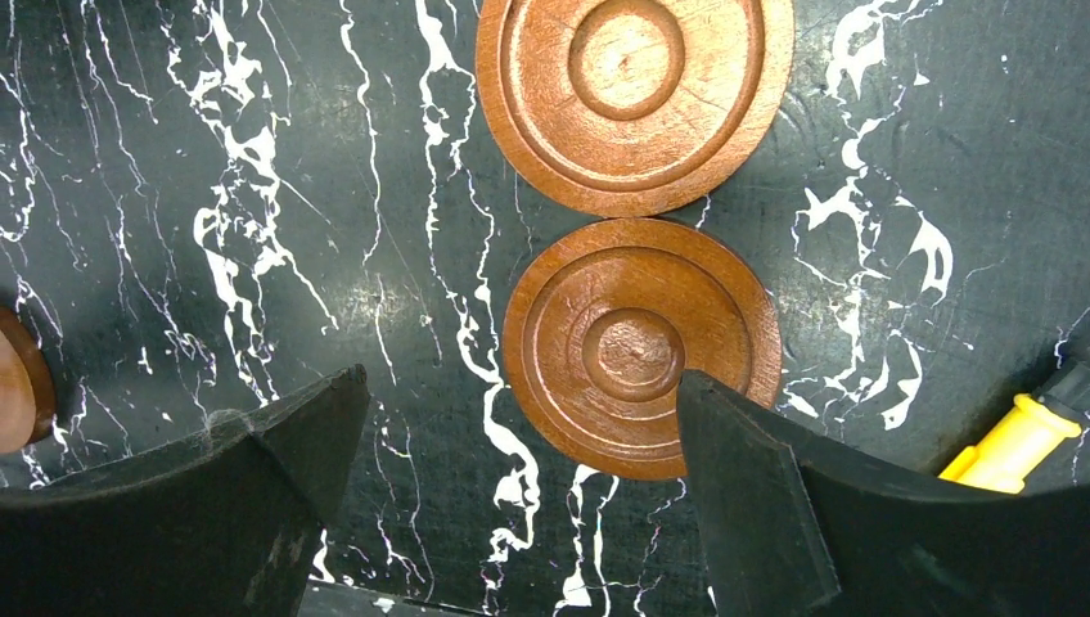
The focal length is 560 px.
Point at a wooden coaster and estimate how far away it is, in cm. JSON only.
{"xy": [642, 305], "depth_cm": 21.7}
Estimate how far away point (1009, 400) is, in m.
0.197
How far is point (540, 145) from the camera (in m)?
0.207
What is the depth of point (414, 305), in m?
0.254
